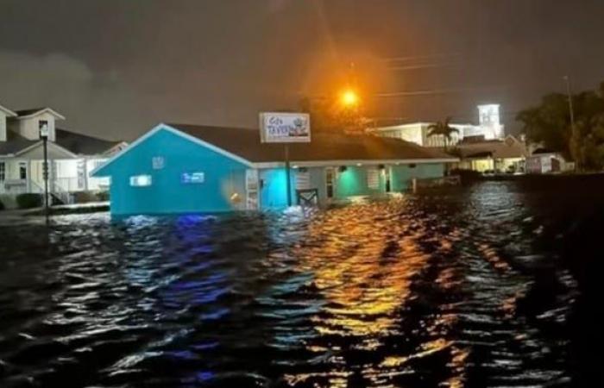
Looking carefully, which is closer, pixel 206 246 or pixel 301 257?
pixel 301 257

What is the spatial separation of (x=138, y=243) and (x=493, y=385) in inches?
716

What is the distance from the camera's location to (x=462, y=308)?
34.6ft

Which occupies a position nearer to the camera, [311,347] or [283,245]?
[311,347]

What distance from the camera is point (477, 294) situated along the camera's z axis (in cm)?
1165

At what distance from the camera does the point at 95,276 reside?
16109 millimetres

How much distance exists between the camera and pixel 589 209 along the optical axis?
30.4 meters

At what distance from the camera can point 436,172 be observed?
214 feet

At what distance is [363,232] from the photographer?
78.7 feet

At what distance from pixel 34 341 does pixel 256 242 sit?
1275cm

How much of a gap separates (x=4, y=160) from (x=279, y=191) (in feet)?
68.3

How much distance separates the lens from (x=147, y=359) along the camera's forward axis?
27.5 feet

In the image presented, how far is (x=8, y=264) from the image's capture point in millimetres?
19484

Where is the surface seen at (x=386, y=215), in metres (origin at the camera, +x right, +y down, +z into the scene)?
(3.25, 0.85, 31.31)

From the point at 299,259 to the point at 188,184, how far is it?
2896 cm

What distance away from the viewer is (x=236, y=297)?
40.6ft

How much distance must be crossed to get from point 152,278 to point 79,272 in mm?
2577

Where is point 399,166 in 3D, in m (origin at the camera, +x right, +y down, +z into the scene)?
(7.31, -2.03, 60.50)

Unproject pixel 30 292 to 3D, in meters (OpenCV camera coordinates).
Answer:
(-4.68, 1.71, 13.99)

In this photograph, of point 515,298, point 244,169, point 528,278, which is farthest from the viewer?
point 244,169

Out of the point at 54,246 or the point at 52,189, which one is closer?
the point at 54,246

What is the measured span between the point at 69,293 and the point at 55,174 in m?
48.3

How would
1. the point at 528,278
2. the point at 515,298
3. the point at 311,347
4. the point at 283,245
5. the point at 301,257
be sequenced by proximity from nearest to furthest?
the point at 311,347
the point at 515,298
the point at 528,278
the point at 301,257
the point at 283,245
